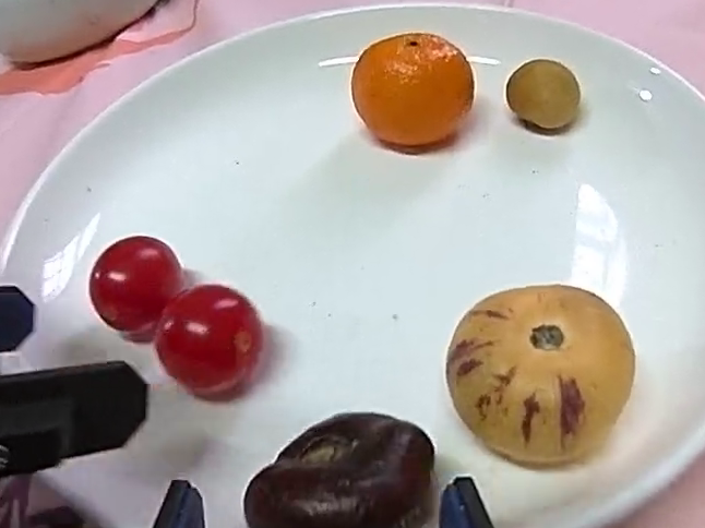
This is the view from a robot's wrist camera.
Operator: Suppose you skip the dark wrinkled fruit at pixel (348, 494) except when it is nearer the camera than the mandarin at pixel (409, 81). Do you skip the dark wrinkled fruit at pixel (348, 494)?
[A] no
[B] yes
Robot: A
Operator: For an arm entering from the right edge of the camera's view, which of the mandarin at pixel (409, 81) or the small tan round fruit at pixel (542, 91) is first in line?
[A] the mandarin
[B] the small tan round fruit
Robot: B
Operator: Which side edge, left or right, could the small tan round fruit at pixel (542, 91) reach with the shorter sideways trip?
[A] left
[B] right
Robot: B
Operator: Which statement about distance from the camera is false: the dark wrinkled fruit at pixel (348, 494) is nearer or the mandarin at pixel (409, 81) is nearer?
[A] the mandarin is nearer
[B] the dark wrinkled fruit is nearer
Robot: A
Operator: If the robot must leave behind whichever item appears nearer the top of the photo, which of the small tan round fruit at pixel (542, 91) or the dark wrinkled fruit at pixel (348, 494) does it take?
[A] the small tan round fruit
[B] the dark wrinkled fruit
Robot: B
